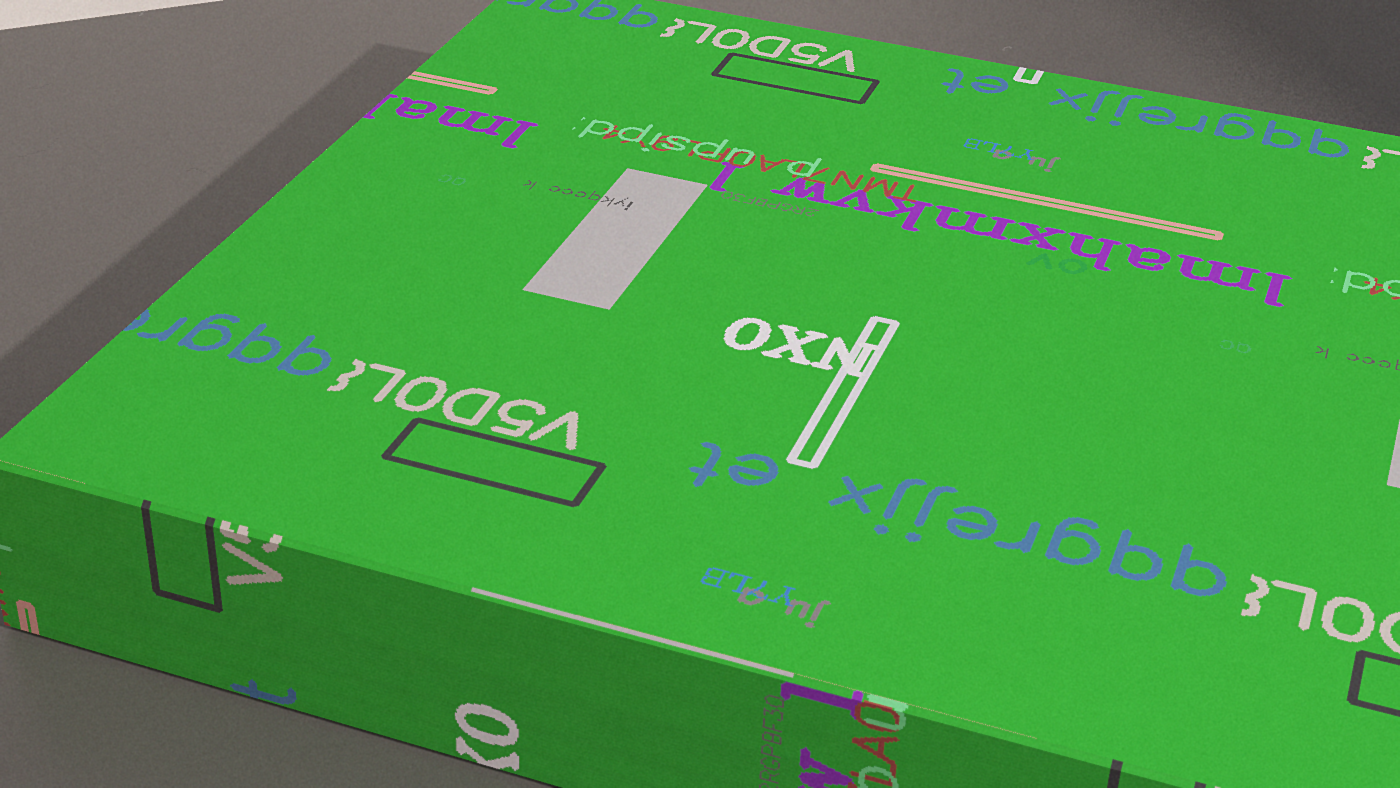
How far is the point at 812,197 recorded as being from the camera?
36.9 centimetres

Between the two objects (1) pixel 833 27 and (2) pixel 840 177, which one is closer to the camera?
(2) pixel 840 177

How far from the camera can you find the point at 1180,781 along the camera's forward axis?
0.841 ft

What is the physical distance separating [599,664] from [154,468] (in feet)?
0.227

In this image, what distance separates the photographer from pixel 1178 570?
0.947 ft

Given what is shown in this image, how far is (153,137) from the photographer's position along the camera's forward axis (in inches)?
17.49

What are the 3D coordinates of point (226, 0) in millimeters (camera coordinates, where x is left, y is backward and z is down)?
(107, -500, -89)

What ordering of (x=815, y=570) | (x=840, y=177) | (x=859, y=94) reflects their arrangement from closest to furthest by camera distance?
(x=815, y=570) < (x=840, y=177) < (x=859, y=94)

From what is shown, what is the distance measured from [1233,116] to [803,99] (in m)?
0.077

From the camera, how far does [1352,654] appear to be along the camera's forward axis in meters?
0.276

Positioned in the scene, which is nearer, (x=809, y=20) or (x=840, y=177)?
(x=840, y=177)

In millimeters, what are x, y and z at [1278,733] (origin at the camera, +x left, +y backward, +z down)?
(-69, -263, 40)

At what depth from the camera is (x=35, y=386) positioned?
0.370 meters

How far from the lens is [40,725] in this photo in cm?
30.2

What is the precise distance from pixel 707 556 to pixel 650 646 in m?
0.018

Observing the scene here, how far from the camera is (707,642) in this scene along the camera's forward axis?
0.274 meters

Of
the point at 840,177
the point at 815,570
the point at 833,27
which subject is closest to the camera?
the point at 815,570

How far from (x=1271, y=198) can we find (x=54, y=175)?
22.9 centimetres

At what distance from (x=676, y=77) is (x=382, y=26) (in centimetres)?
11.1

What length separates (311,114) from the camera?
0.455m

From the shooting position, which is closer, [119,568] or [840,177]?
[119,568]

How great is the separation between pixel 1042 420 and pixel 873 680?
6.3 centimetres

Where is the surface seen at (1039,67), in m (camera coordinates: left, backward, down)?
(-0.074, -0.483, -0.071)
